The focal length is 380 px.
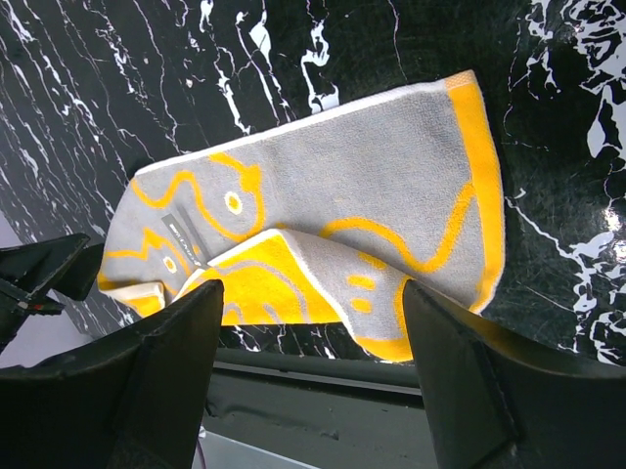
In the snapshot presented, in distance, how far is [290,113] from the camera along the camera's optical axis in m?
0.253

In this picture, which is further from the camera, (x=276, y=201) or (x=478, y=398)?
(x=276, y=201)

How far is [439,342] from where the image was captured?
0.347 feet

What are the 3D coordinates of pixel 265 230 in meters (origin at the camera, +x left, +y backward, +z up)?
(0.042, -0.311, 0.007)

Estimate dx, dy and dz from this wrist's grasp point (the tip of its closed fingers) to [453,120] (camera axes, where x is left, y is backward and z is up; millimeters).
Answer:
(-72, -47, 80)

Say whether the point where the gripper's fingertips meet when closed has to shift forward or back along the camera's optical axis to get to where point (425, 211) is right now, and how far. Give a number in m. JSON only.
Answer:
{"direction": "forward", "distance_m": 0.080}

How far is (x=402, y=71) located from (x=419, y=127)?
3.1 centimetres

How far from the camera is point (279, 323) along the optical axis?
36.4 centimetres

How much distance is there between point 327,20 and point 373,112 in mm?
57

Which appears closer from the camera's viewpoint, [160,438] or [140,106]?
[160,438]

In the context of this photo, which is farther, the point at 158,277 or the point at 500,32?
the point at 158,277

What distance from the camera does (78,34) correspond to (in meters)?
0.335

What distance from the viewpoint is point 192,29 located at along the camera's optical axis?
0.871ft

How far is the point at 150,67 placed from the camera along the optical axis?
1.002 ft

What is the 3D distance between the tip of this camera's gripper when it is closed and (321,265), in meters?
0.115

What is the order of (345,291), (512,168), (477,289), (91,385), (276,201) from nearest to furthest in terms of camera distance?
(91,385) → (512,168) → (477,289) → (345,291) → (276,201)

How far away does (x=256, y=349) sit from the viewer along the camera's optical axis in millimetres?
406

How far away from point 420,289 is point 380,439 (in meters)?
0.282

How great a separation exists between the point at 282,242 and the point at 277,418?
0.258 metres

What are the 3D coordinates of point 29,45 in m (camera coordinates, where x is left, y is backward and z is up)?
(0.292, -0.386, 0.197)

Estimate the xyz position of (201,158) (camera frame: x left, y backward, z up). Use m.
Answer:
(0.097, -0.318, 0.067)

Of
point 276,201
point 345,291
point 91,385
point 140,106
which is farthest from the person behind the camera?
point 140,106

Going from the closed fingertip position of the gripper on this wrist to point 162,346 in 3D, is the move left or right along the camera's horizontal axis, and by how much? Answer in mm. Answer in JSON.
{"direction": "left", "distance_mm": 34}

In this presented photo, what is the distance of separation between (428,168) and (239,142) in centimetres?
14.4

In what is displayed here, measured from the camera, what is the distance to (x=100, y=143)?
39.5 centimetres

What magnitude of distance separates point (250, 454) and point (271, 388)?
0.182 m

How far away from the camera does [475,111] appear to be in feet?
0.614
